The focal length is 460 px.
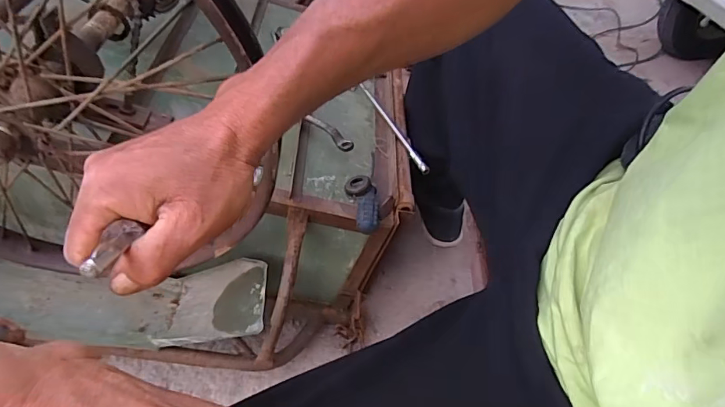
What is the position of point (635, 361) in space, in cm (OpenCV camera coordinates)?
(14.6, 8.5, 24.8)

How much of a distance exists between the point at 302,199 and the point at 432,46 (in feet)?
1.286

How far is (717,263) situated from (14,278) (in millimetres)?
855

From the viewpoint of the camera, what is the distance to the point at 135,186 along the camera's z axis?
242mm

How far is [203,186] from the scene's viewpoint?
0.834 feet

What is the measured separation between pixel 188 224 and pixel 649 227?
250 mm

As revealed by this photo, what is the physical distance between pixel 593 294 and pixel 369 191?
435mm

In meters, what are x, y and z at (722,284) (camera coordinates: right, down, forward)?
(0.168, 0.038, 0.216)

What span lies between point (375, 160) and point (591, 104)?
0.346 metres

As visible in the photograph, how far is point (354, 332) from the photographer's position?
81.8 centimetres

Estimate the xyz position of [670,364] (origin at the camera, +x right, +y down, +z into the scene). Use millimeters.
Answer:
(155, 81, 233)

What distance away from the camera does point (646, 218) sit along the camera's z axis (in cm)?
25.8

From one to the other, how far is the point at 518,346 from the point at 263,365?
46.6 cm

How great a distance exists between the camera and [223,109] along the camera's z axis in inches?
10.95

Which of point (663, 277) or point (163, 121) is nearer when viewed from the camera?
point (663, 277)

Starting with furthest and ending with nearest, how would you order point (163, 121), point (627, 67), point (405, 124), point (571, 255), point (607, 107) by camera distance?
point (627, 67), point (405, 124), point (163, 121), point (607, 107), point (571, 255)

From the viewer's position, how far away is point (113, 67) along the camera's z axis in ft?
2.511

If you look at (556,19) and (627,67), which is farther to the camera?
(627,67)

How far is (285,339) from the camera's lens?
84.7 centimetres

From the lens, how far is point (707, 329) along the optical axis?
0.222 meters

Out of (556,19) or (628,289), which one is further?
(556,19)

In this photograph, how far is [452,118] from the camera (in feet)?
2.004

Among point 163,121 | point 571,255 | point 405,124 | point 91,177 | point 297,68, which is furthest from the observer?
point 405,124
